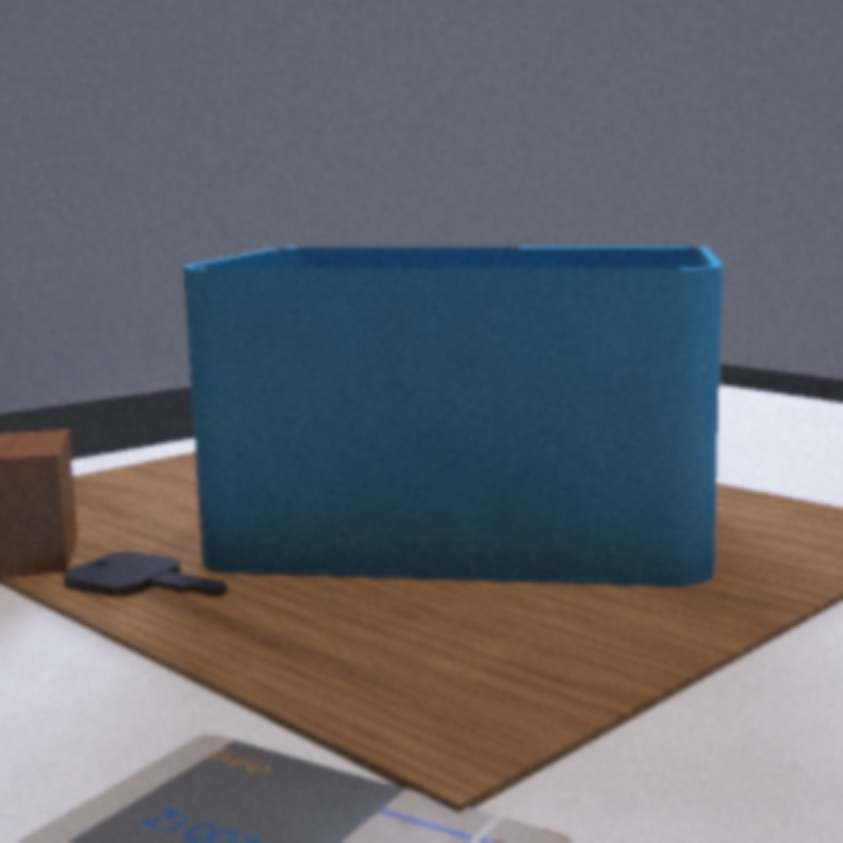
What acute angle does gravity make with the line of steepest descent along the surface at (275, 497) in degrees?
0 deg.

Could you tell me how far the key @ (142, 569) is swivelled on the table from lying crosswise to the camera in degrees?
30 deg.

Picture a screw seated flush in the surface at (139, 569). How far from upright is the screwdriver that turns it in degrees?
2 deg.

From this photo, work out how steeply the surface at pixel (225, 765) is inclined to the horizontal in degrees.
0 deg.

